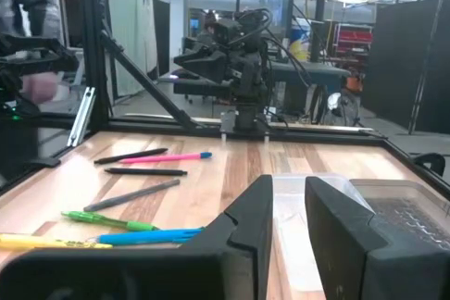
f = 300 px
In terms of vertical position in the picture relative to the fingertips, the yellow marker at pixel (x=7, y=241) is further down.
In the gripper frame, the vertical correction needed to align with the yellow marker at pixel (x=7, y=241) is 177 millimeters down.
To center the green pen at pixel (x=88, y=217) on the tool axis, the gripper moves 238 millimeters left and 185 millimeters down.
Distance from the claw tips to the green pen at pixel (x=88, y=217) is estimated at 383 millimeters.
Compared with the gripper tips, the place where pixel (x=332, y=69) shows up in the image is higher.
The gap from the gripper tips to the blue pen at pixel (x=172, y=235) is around 306 millimeters.
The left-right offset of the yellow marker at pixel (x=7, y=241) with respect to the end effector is 298 millimeters left.
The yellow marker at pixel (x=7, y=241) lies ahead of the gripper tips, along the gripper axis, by 179 millimeters.
